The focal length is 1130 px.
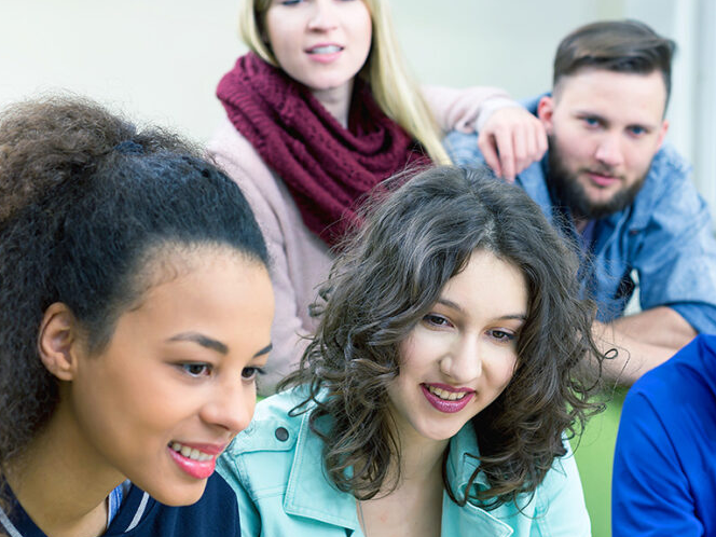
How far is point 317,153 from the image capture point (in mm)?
2141

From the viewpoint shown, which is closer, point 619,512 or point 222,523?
point 222,523

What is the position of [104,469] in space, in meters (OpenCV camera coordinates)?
(-0.24, 0.19, 1.11)

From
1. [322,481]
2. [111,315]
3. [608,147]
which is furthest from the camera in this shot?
[608,147]

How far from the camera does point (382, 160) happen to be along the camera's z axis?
218cm

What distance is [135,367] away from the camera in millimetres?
1013

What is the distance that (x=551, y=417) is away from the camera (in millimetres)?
1551

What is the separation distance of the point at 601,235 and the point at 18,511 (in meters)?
1.49

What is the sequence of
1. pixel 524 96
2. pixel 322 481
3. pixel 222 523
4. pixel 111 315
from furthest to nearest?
1. pixel 524 96
2. pixel 322 481
3. pixel 222 523
4. pixel 111 315

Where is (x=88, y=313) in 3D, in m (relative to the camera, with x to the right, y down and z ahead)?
(-0.24, 0.04, 1.03)

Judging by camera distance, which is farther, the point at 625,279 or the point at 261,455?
the point at 625,279

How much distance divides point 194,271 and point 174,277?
0.02 meters

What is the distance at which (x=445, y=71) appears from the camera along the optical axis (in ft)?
16.3

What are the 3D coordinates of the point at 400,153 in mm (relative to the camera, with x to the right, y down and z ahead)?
(83, -222, 2195)

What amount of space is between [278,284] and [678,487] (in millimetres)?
781

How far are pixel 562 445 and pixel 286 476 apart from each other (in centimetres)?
40

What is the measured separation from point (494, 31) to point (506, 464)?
150 inches

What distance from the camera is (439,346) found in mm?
1471

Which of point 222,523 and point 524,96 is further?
point 524,96

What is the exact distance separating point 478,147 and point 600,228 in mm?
307

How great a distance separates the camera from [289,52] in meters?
2.15

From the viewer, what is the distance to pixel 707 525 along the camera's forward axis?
5.49ft

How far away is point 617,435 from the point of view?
1.84 meters
